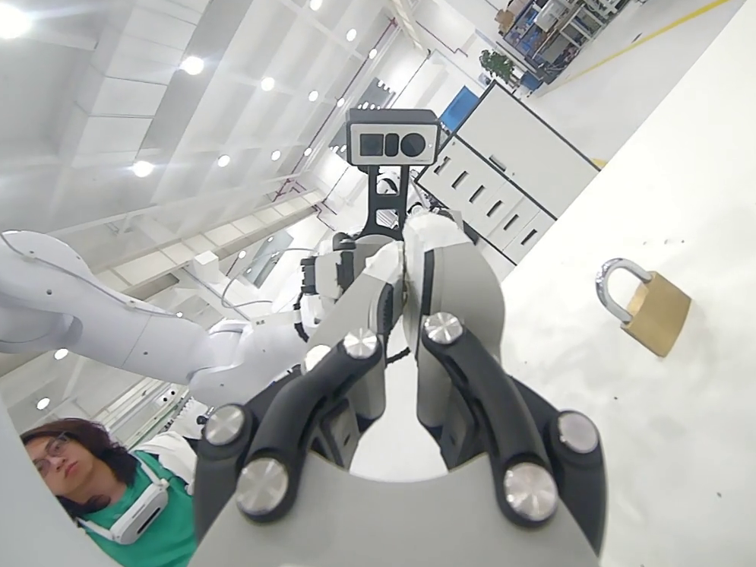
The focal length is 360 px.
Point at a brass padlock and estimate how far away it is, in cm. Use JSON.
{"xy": [655, 315], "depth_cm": 22.3}
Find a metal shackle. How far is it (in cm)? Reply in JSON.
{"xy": [611, 265], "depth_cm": 23.3}
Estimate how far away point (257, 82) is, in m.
4.755
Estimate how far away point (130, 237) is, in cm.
452.0
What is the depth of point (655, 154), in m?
0.389
